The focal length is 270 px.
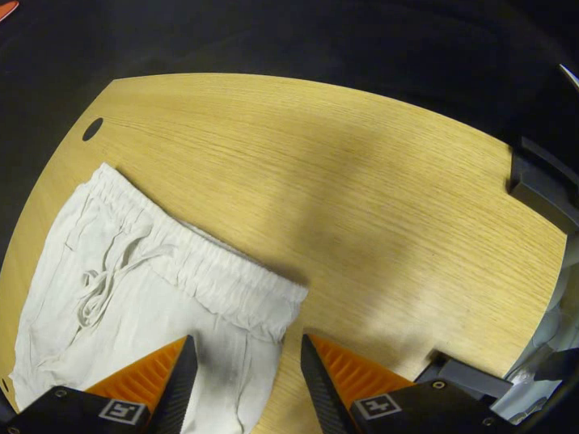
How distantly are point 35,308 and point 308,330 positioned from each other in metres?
0.371

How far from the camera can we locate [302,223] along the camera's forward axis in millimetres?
173

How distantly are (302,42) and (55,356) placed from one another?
34.20 inches

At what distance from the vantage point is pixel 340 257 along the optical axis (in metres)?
0.159

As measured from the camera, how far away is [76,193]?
0.766 ft

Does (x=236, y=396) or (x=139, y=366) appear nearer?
(x=139, y=366)

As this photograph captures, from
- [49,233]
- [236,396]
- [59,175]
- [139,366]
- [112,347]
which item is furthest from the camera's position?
[59,175]

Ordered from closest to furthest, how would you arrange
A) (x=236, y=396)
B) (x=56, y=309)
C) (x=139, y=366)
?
(x=139, y=366)
(x=236, y=396)
(x=56, y=309)

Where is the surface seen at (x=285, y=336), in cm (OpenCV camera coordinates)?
(0.0, 8.4, 14.6)

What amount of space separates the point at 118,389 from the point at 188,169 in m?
0.206

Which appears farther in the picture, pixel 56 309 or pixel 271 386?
pixel 56 309

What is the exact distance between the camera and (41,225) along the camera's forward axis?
0.902ft

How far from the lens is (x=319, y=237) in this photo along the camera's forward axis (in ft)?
0.548

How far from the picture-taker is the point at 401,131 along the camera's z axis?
0.593 feet

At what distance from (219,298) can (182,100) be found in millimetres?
278

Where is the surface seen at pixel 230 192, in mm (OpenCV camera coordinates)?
(-45, -22, 198)

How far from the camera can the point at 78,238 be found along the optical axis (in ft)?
0.696

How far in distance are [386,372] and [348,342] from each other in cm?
4.8

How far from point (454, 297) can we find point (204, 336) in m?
0.160

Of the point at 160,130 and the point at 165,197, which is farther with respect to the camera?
the point at 160,130

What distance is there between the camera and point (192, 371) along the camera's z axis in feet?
0.359

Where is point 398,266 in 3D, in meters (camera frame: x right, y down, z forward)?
(0.068, 0.033, 0.147)

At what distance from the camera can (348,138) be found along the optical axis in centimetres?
19.0
